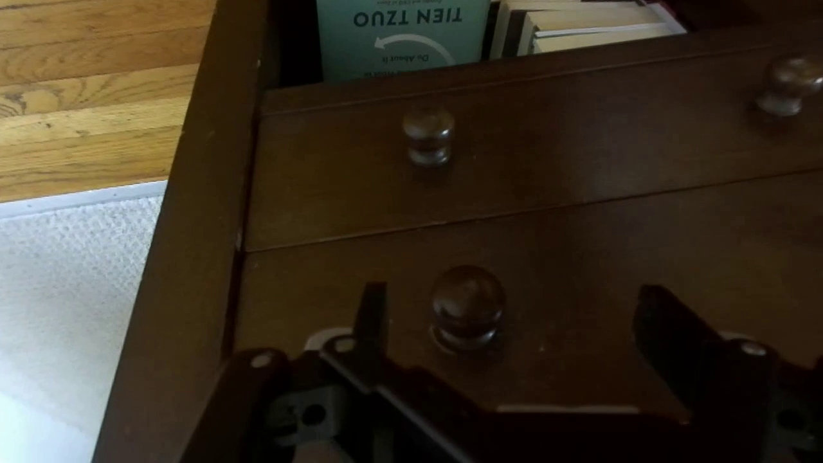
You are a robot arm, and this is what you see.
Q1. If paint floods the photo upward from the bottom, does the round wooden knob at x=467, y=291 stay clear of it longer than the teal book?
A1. No

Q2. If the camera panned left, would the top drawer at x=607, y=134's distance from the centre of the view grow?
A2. Yes

